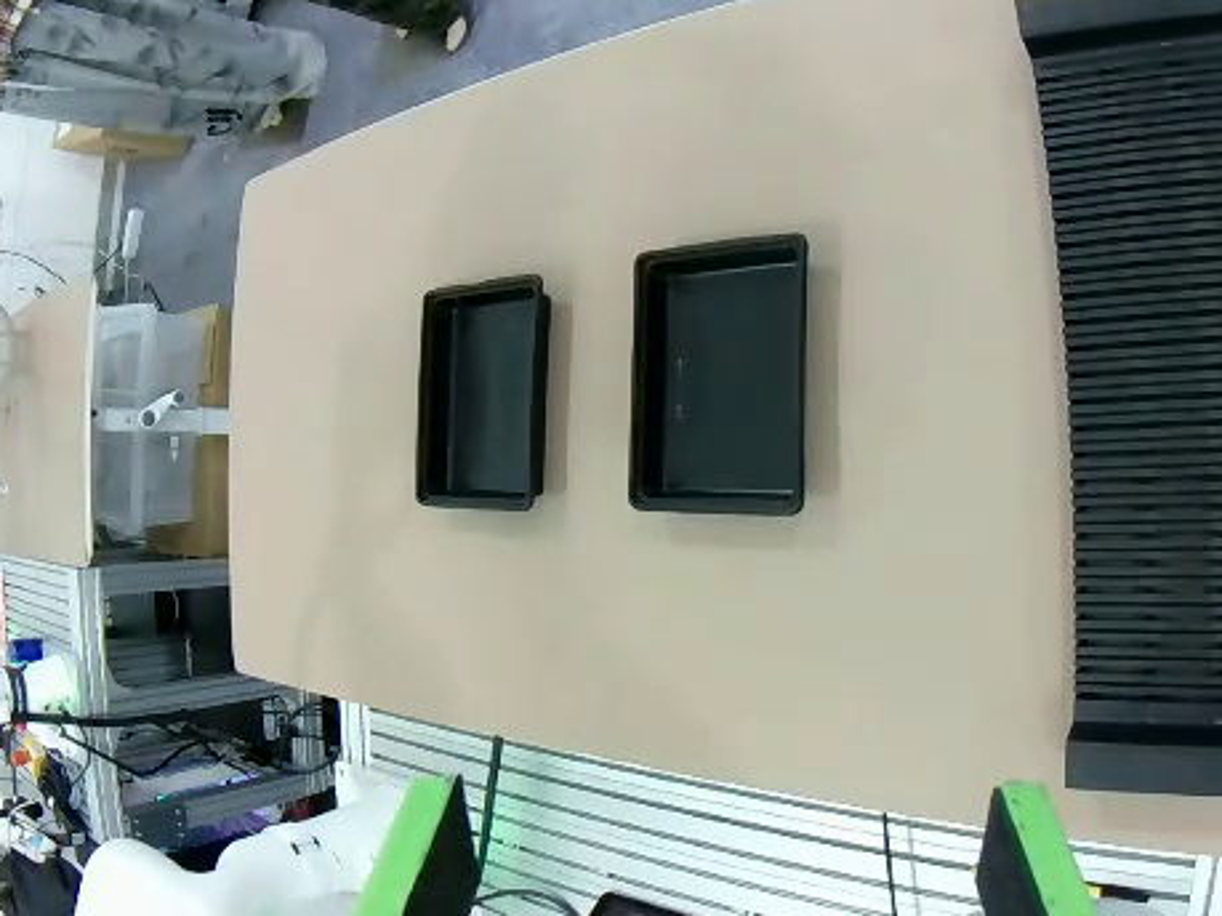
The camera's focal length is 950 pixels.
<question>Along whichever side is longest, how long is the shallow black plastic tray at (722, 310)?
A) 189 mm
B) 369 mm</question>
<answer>A</answer>
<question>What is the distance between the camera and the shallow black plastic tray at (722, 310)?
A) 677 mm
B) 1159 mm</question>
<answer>A</answer>
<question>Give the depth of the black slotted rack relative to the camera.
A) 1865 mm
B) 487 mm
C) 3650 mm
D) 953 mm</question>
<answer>B</answer>
